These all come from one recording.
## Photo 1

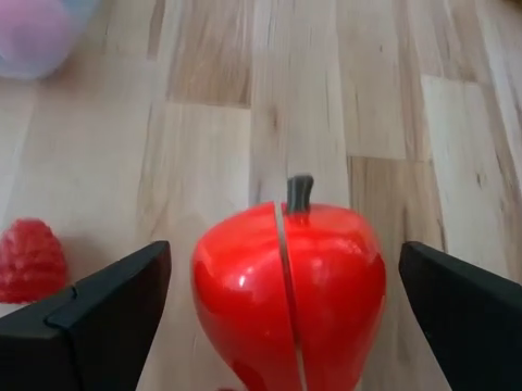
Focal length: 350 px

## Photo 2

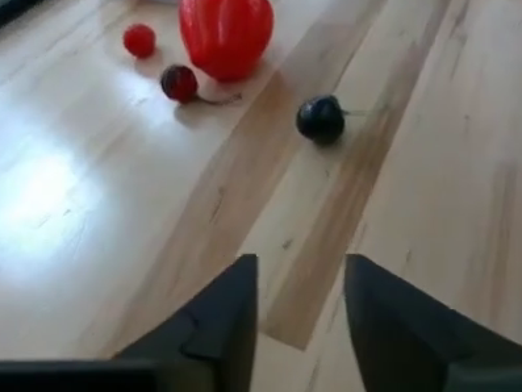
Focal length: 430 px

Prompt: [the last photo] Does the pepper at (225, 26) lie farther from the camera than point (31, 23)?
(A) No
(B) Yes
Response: A

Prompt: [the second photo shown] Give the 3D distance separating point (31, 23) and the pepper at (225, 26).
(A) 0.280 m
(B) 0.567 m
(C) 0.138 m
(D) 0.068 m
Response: A

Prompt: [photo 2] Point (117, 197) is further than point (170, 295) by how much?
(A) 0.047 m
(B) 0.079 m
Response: A

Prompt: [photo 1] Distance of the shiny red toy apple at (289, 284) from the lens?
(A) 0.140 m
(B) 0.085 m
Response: B

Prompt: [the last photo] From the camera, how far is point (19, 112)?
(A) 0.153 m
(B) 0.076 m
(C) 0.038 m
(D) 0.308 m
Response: D

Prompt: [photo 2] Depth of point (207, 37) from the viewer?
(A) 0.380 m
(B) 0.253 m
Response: B

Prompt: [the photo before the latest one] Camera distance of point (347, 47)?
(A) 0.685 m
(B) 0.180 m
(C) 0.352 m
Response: B

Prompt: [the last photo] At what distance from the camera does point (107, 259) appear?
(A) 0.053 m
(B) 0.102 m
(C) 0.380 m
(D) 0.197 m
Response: D

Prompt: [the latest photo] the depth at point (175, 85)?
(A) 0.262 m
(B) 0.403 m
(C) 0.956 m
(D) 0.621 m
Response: A

